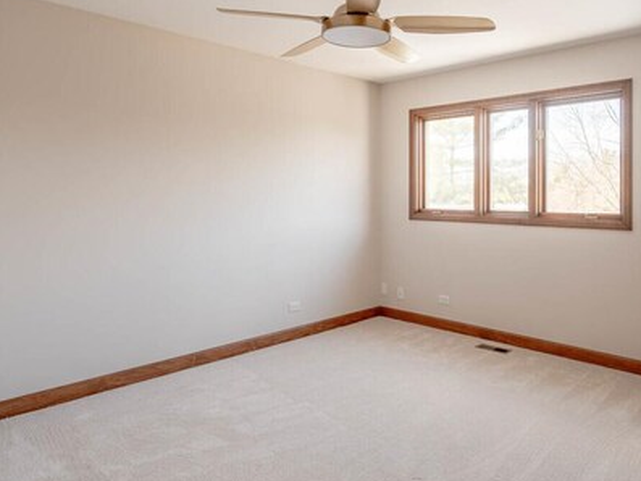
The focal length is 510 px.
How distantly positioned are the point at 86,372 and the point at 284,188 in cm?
224

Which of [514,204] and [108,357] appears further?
[514,204]

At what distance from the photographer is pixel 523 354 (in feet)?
15.0

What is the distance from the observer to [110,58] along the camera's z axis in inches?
134

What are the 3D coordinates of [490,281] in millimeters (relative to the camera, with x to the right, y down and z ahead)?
(1581, 367, 4938)

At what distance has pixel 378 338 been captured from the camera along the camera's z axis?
497cm

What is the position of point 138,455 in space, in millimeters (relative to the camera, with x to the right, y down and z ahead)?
(-964, 1119, 2740)

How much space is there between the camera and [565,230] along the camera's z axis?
4.45 meters

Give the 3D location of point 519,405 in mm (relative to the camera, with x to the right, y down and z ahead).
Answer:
(1272, 1052, 3483)

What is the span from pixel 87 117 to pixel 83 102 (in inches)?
4.0

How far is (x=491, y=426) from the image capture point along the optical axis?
3176 mm

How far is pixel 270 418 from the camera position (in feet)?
10.6

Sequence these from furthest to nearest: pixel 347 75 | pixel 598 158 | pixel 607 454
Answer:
pixel 347 75, pixel 598 158, pixel 607 454

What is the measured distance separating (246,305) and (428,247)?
2.04 metres

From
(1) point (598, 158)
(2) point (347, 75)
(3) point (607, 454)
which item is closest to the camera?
(3) point (607, 454)

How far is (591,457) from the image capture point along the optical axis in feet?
9.34

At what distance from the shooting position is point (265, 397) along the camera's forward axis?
3539 millimetres

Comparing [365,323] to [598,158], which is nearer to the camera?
[598,158]

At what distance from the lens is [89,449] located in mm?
2787

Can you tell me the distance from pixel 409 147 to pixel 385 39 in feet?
9.12

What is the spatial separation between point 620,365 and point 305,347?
250 cm

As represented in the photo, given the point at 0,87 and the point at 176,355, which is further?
the point at 176,355

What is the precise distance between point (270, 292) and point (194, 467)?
7.01 ft
